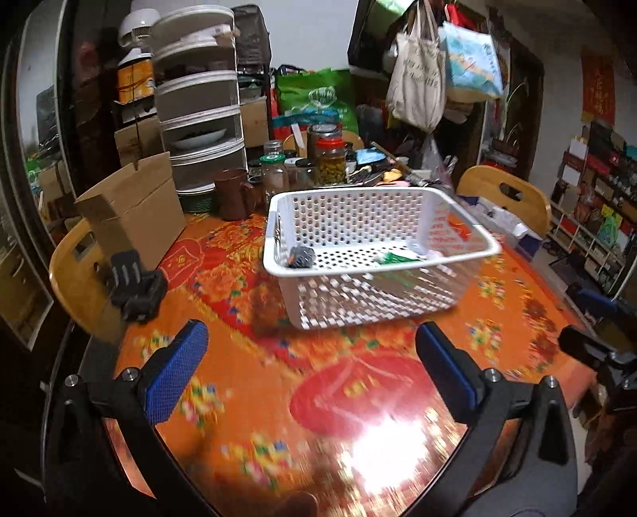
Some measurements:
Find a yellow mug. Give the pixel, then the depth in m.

I'd need a view that shows the yellow mug, and this one doesn't.

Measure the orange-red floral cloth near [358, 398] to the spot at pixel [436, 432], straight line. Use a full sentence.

The straight-line distance between the orange-red floral cloth near [358, 398] and the spot at pixel [436, 432] is 0.108m.

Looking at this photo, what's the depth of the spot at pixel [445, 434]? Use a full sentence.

The estimated depth of the spot at pixel [445, 434] from the camera is 0.189m.

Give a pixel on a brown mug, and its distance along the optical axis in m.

[232, 195], 0.551m

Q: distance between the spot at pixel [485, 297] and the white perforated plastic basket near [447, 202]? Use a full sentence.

A straight line from the spot at pixel [485, 297] to the white perforated plastic basket near [447, 202] would be 0.185m long.

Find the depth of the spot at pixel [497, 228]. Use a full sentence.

The distance between the lens and the spot at pixel [497, 228] is 0.536m.

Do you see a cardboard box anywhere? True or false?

True

